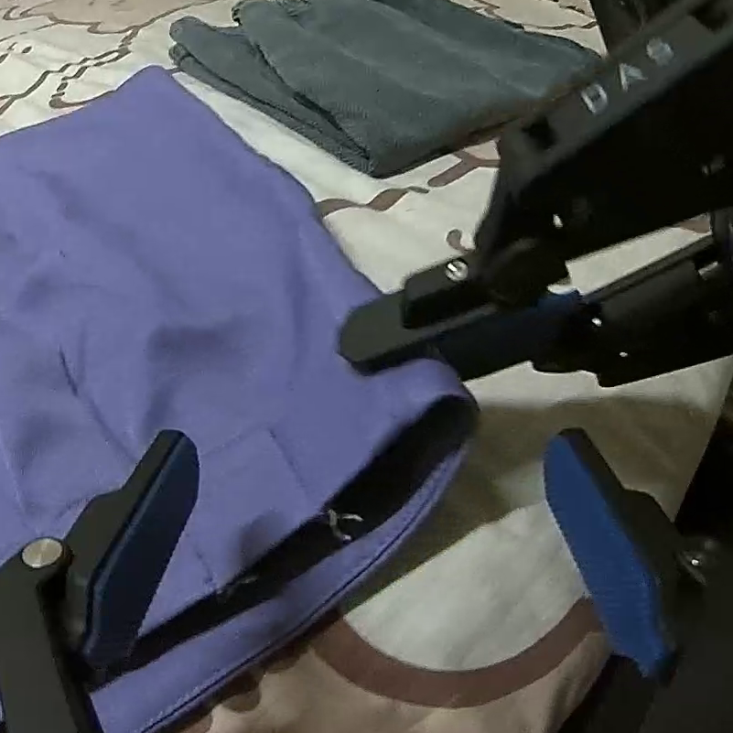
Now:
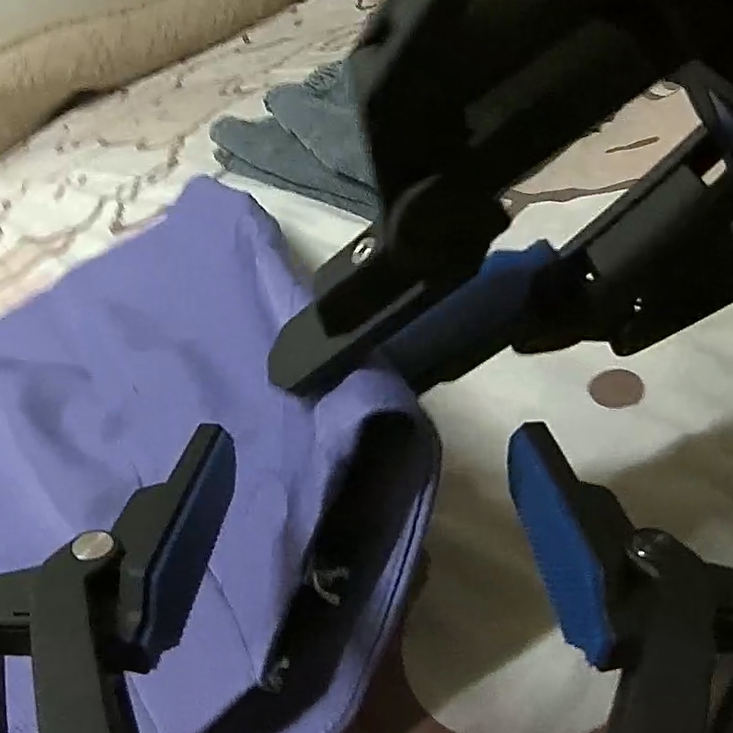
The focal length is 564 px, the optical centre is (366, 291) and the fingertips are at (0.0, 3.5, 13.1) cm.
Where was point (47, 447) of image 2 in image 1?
out of view
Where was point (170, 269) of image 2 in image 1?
[110, 152]
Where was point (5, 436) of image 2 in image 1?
out of view
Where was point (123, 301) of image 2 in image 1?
[57, 174]
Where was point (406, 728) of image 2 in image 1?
[329, 641]
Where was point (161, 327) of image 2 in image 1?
[96, 205]
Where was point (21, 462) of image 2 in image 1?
out of view
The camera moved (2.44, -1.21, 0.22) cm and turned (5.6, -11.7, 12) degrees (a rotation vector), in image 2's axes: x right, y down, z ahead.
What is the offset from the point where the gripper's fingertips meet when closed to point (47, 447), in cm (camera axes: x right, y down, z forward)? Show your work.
Same point in image 1: out of view, so can't triangulate
Depth by eye ≈ 21.1 cm
Right of the camera ≈ -14.0 cm
Down from the camera ≈ 6.8 cm
From the fingertips = (right, down, depth) - fingertips = (-14.0, 6.8, 21.1) - (0.0, 3.5, 13.1) = (-14.0, 3.3, 8.0) cm
Between the fingers? no
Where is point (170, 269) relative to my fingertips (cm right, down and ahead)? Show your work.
Same point in image 1: (110, 152)
Lens distortion: too large to triangulate
Depth by eye ≈ 33.4 cm
Right of the camera ≈ -12.1 cm
Down from the camera ≈ -1.3 cm
From the fingertips = (right, down, depth) - fingertips = (-12.1, -1.3, 33.4) - (0.0, 3.5, 13.1) = (-12.1, -4.8, 20.3) cm
Between the fingers? no
